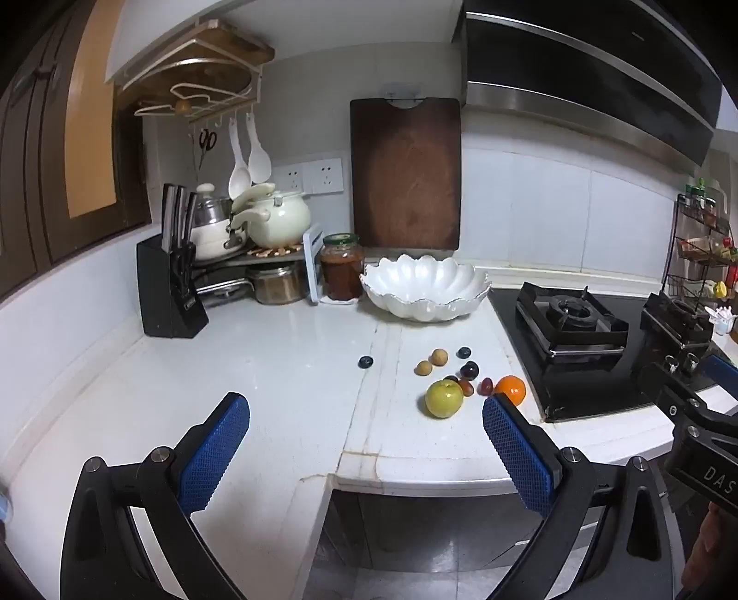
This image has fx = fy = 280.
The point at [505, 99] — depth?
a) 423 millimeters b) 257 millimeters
a
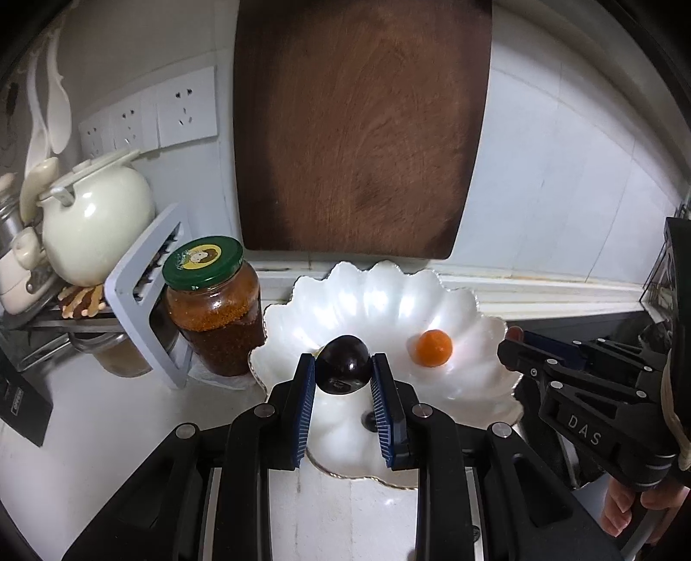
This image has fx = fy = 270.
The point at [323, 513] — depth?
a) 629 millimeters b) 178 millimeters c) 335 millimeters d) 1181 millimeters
b
